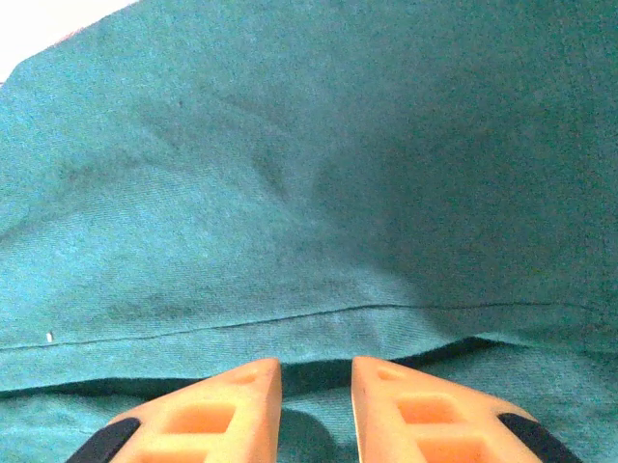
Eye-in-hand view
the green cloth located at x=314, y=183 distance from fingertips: 6 cm.
